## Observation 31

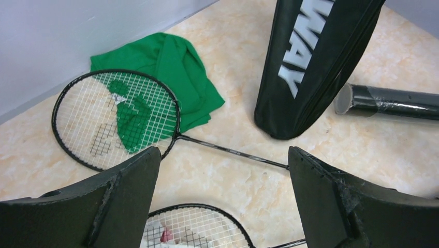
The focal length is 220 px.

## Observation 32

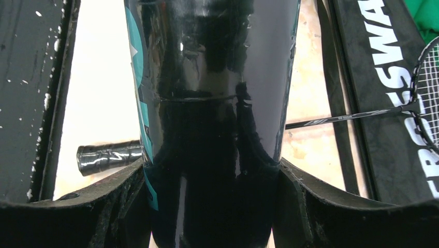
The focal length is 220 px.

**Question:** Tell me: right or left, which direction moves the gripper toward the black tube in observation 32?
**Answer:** left

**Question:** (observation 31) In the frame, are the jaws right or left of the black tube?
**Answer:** left

